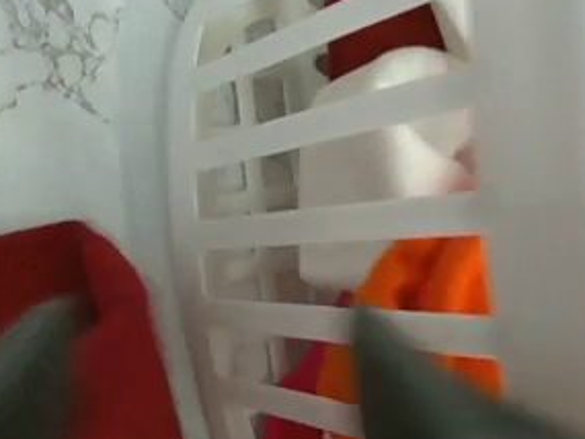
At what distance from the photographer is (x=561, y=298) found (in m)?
0.125

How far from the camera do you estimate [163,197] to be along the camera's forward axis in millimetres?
252

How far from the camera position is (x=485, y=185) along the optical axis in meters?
0.138

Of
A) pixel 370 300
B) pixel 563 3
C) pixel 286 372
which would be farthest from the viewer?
pixel 286 372

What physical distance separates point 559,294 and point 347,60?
0.417 ft

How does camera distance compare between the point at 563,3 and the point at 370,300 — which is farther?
the point at 370,300

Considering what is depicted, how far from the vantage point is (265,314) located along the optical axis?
0.210m

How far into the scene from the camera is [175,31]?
0.860ft

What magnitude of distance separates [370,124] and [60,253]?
0.104m

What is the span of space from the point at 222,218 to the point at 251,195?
10 millimetres

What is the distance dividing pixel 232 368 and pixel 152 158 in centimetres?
7.0

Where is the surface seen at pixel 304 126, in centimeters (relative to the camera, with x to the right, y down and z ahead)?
(0.3, -2.2, 18.7)

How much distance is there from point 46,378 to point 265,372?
0.105 meters

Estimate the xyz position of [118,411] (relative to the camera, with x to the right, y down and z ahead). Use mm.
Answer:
(-50, 55, 229)

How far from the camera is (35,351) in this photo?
0.117 metres

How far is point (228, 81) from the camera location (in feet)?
0.722

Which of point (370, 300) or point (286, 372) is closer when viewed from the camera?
point (370, 300)

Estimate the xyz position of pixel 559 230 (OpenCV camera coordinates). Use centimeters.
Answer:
(4.0, 0.2, 12.5)

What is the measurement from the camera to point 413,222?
15.7 centimetres

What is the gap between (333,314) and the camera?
184mm

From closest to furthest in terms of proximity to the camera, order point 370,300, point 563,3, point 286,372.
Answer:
point 563,3
point 370,300
point 286,372

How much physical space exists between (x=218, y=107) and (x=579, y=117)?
5.17 inches
